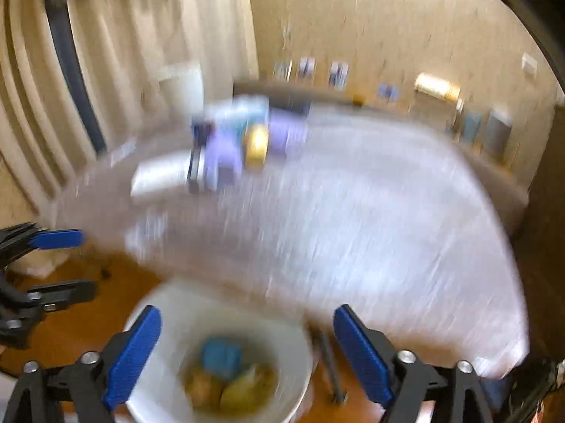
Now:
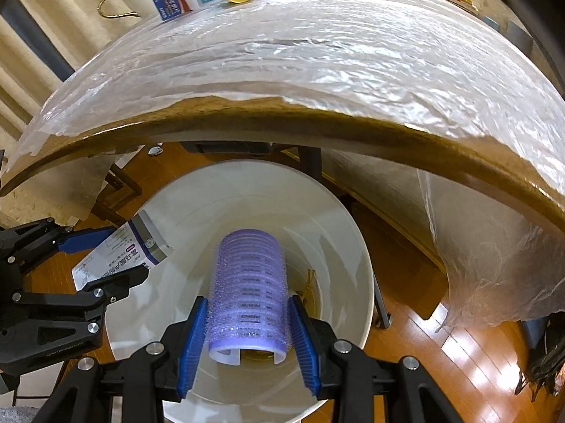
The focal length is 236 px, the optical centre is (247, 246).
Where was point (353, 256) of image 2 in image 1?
[302, 341]
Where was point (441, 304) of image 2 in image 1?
hidden
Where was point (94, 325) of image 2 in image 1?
on the gripper
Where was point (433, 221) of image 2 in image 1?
hidden
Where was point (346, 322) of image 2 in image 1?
[293, 384]
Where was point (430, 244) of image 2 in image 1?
hidden
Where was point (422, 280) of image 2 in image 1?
hidden
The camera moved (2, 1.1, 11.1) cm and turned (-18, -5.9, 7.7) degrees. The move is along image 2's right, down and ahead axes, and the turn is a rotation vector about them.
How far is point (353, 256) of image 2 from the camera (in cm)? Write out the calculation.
Same point in image 1: (302, 341)
Lens distortion: too large to triangulate
Depth ~ 19.7 cm
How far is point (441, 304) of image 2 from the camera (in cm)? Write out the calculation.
Same point in image 1: hidden, so can't triangulate
Depth ~ 66.9 cm
